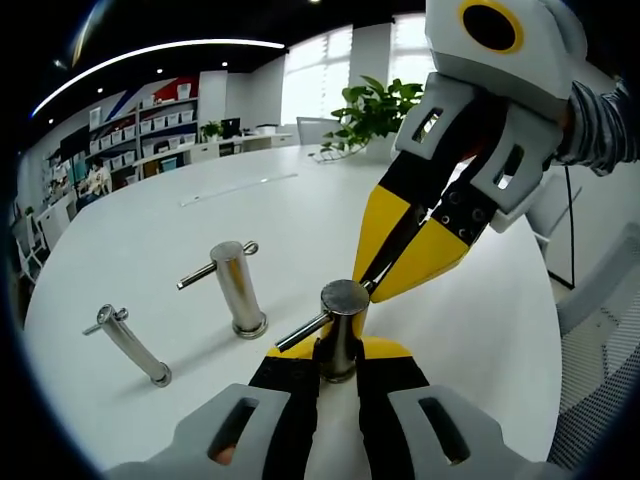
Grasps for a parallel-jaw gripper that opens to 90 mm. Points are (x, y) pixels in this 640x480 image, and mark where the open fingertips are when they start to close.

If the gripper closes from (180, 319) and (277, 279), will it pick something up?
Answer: Yes

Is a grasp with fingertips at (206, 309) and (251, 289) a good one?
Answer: No

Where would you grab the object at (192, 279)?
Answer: [[171, 325], [280, 269]]

